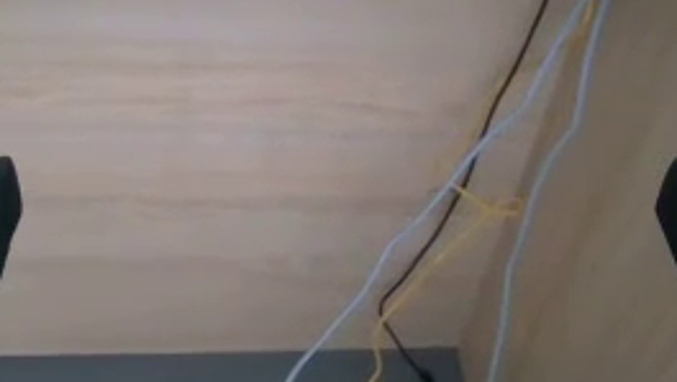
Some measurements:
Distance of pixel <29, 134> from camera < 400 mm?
No.
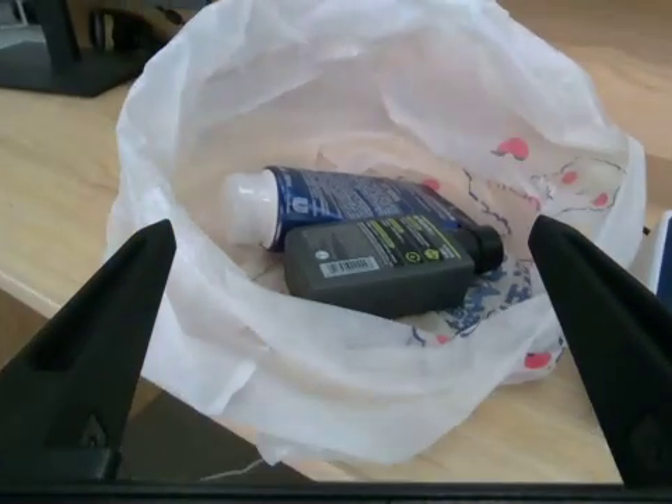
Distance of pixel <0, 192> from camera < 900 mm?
Yes.
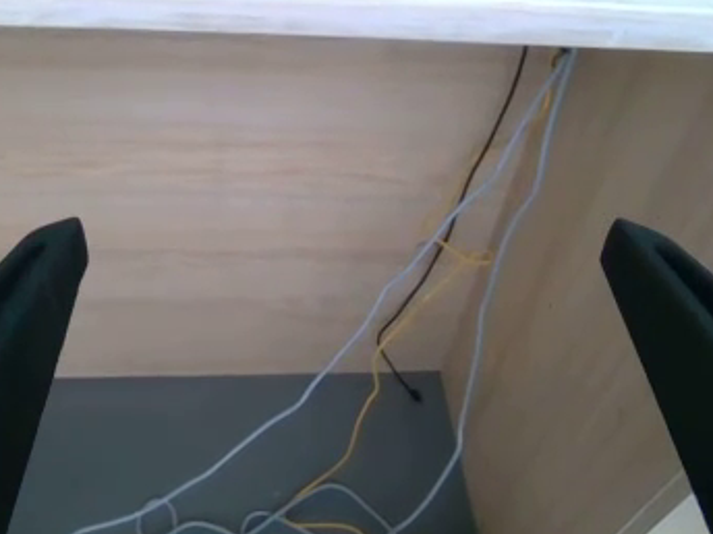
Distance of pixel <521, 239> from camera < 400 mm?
No.
